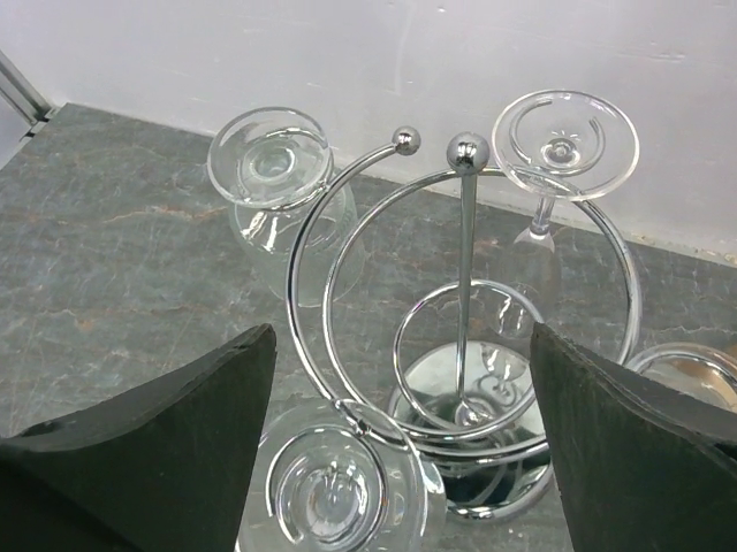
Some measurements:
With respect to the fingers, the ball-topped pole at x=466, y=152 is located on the right.
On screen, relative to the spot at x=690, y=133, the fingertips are lower.
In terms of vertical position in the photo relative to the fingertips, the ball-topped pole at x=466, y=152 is further up.
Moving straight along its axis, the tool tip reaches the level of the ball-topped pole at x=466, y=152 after 4.5 cm.
